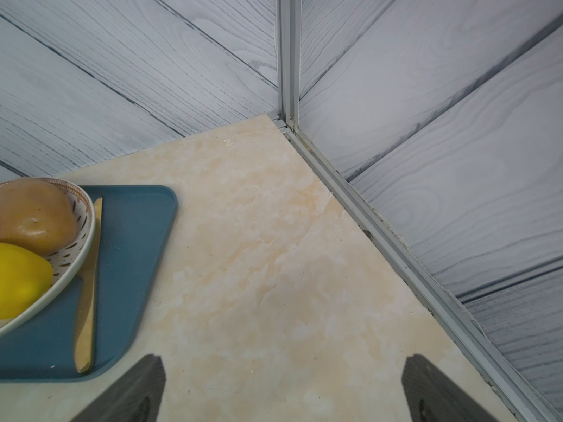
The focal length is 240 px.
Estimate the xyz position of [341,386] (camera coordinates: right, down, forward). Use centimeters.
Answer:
(5.2, 14.3, 20.0)

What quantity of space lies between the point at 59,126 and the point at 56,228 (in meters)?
0.209

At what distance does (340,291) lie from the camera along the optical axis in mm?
251

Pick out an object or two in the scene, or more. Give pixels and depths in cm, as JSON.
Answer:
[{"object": "blue tray", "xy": [132, 255], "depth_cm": 28.2}]

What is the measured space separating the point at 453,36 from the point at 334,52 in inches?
6.81

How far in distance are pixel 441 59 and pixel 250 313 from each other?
303 mm

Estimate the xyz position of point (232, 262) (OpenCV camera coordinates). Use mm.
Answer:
(-56, 57, 275)

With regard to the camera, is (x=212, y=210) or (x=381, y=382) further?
(x=212, y=210)

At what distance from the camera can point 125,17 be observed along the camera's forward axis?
13.19 inches

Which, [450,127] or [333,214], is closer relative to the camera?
[450,127]

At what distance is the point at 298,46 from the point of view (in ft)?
1.361

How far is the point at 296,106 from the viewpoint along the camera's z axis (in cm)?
47.9

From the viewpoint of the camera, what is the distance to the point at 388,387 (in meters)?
0.197

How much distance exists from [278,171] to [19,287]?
0.295 metres

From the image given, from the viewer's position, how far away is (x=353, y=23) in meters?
0.310

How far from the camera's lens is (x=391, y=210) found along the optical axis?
34.5 cm

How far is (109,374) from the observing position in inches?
8.29

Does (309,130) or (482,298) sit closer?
(482,298)
